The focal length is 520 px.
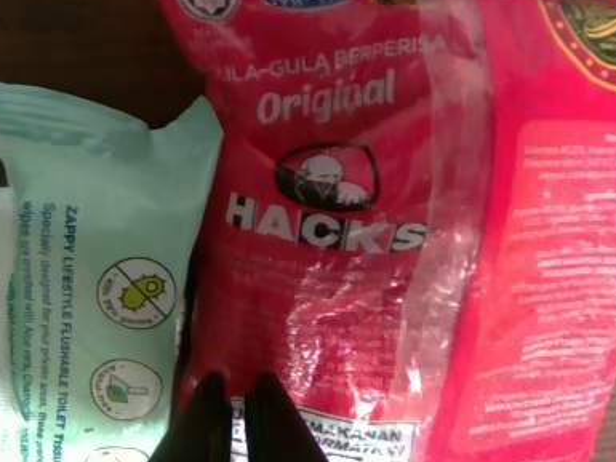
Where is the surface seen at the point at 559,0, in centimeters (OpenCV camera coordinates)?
(4.2, -3.9, 9.4)

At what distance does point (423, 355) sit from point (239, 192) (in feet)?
0.141

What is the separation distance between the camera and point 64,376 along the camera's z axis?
3.40 inches

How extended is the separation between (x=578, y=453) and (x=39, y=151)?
0.413ft

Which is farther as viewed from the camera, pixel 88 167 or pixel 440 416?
pixel 440 416

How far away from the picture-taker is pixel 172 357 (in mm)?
91

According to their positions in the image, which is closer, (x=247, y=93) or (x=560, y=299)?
(x=247, y=93)

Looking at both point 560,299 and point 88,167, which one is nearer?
point 88,167

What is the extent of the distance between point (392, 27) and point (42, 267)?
0.218 ft

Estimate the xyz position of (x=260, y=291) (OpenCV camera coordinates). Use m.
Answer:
(-0.008, 0.010, 0.088)

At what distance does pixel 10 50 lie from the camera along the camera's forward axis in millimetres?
88

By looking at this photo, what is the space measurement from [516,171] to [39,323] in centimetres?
8.2

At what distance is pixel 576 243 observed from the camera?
98mm

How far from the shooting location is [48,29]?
0.294 ft

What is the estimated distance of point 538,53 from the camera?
0.089 metres

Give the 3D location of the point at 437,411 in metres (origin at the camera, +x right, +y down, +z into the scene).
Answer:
(0.023, 0.033, 0.100)

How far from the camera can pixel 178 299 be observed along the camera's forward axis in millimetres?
87

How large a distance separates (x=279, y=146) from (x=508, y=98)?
3.7cm

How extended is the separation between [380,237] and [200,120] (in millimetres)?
38

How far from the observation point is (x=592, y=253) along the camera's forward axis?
3.96 inches

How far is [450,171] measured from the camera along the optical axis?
8.6 cm
